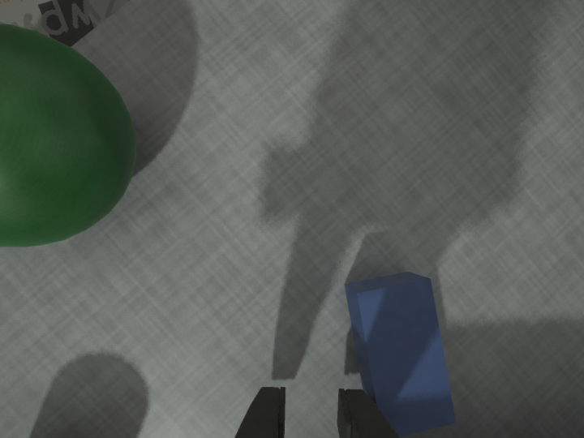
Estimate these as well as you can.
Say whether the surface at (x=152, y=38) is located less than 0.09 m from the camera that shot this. Nope
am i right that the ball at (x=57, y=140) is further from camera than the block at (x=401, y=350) Nope
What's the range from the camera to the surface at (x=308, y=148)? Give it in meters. ~0.135 m
